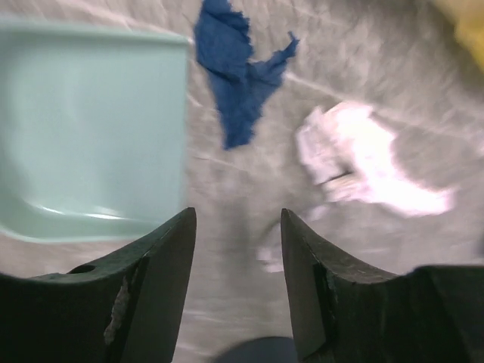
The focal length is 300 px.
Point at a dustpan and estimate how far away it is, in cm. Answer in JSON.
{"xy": [93, 98], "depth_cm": 19.4}
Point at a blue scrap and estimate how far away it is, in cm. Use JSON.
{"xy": [243, 85], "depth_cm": 19.5}
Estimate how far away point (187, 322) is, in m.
0.287
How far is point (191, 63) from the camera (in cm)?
19.4
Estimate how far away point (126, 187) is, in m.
0.222
